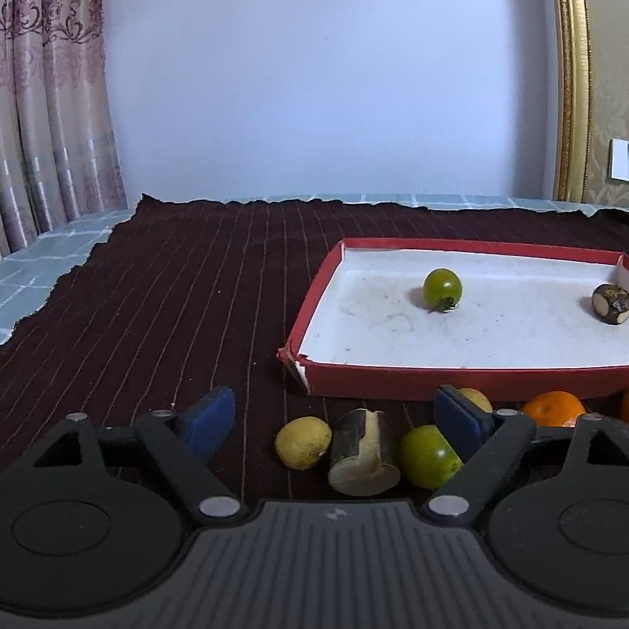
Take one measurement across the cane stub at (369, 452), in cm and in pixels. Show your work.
Physical size ≈ 3.1 cm
Opposite edges: (330, 452), (396, 452)
Size in the image = 396 - 330 = 66 px
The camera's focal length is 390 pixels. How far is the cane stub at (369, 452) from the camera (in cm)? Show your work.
Depth = focal length · physical size / size in the image = 390 · 3.1 / 66 = 18.3 cm
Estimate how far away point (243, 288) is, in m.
0.380
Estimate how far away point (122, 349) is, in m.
0.293
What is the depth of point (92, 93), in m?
0.908
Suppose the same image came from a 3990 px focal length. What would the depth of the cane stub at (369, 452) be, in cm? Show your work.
Depth = focal length · physical size / size in the image = 3990 · 3.1 / 66 = 187.4 cm
